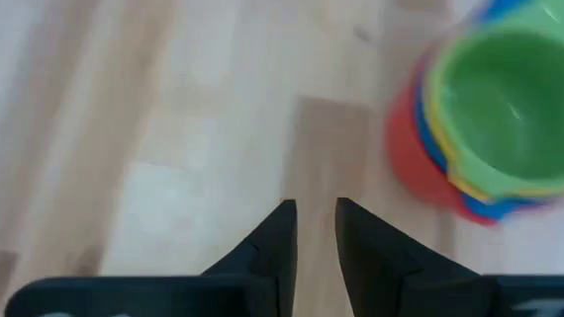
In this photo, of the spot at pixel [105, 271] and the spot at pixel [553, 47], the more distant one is the spot at pixel [105, 271].
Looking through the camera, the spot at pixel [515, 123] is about 0.15 metres away.
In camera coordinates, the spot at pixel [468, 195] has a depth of 0.13 metres.
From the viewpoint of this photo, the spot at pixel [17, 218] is 0.17 metres away.
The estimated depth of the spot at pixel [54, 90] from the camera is 0.19 metres.
